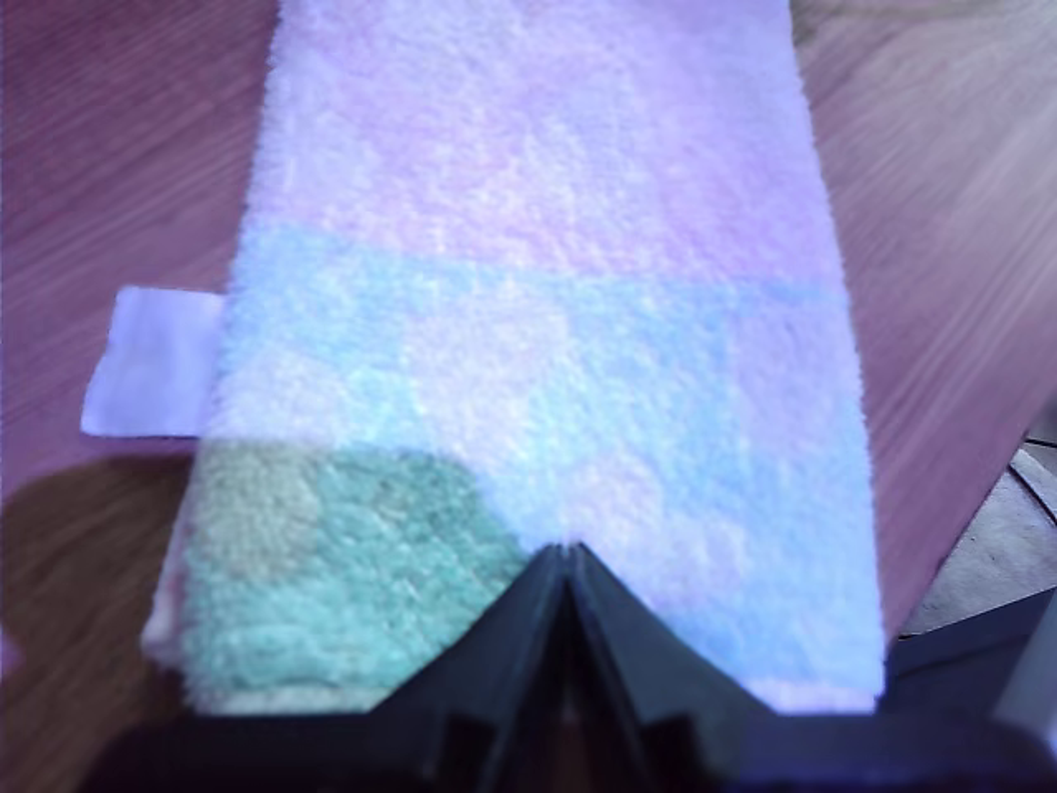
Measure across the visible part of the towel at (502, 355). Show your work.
Actual size ~ 12.9 cm
Edges: (221, 356), (857, 355)
Size in the image = sqrt((857 - 221)**2 + (356 - 355)**2) = 636 px
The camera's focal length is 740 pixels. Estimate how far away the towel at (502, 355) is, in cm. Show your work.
Depth = focal length * actual size / size in the image = 740 * 12.9 / 636 = 15.0 cm
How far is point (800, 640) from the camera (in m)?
0.133
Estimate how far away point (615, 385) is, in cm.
14.7
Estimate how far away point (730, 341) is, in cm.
15.5
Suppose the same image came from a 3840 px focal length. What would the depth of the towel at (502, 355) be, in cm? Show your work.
Depth = focal length * actual size / size in the image = 3840 * 12.9 / 636 = 77.9 cm
